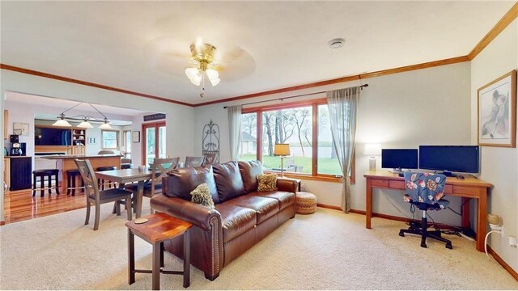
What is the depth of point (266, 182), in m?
3.549
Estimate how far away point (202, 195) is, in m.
2.303
